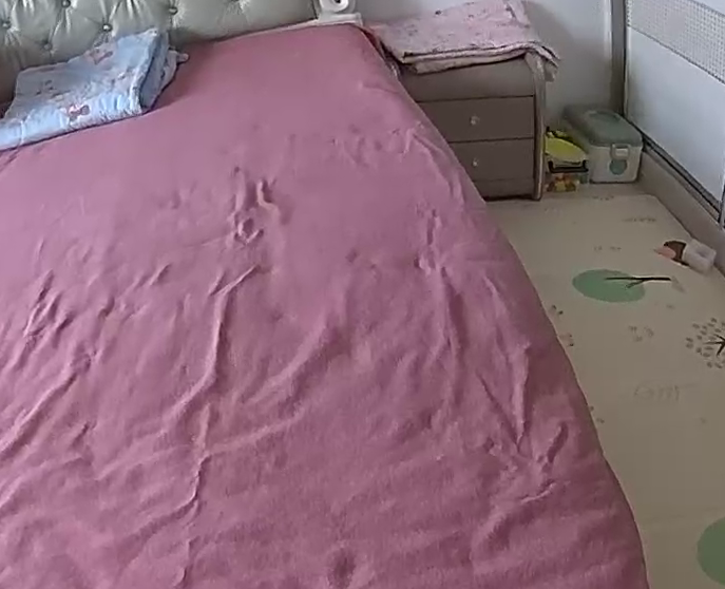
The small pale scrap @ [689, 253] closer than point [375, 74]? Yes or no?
no
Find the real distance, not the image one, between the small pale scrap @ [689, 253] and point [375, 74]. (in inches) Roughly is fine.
39
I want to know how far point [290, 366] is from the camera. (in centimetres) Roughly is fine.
66
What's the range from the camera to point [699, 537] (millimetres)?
1027
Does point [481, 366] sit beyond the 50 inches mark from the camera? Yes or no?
no
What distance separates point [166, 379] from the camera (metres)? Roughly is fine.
0.66
